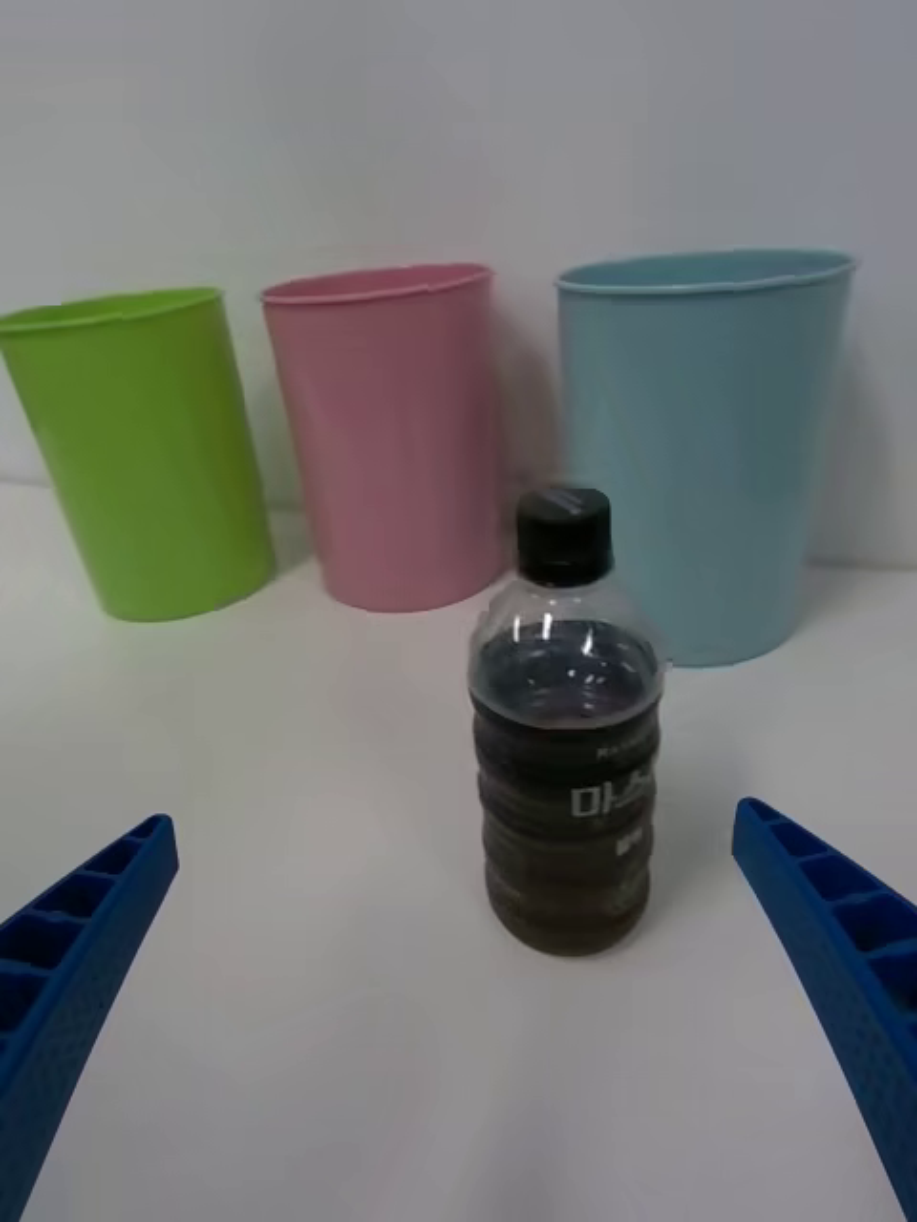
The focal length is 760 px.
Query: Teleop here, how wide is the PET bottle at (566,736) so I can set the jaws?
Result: Around 2.5 inches, I'd say.
